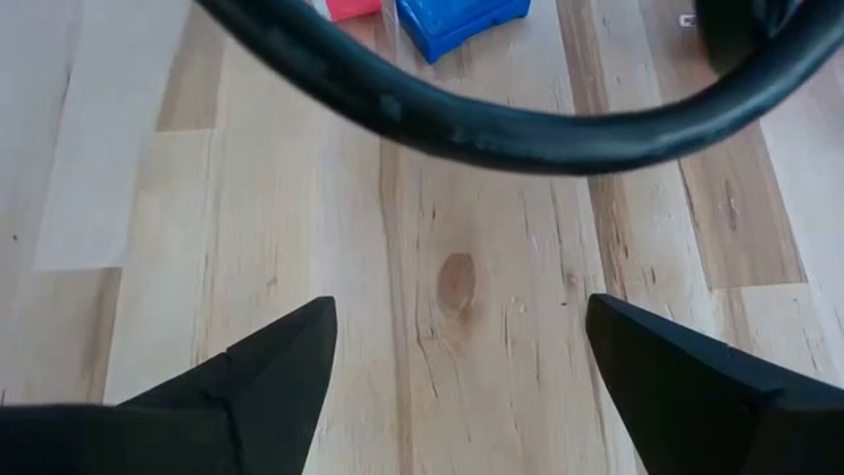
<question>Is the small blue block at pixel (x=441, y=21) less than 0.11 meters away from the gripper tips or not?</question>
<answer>No</answer>
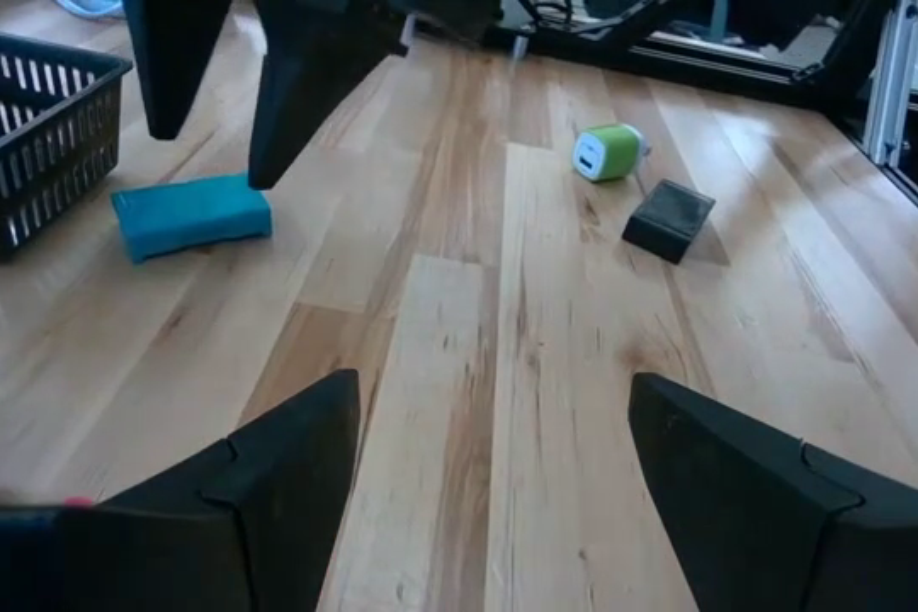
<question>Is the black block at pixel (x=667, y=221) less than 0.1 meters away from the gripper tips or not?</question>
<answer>No</answer>
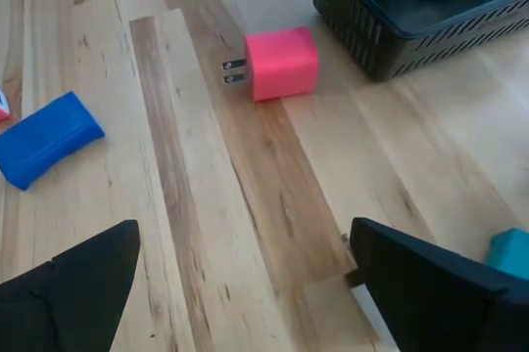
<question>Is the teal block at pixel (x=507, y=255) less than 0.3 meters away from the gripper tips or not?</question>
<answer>Yes</answer>
